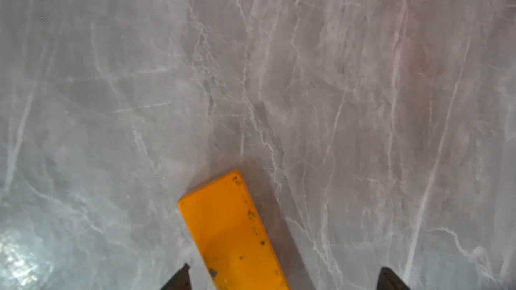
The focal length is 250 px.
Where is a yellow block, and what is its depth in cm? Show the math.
Location: (217, 209)
Edges: (217, 288), (277, 260)
Size in the image = sqrt((277 - 217)^2 + (288 - 260)^2) = 66 px
Physical size ≈ 2.8 cm
Depth = focal length * physical size / size in the image = 250 * 2.8 / 66 = 10.6 cm
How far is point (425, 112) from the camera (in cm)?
14.5
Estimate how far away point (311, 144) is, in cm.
13.0
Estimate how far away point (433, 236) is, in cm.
14.6
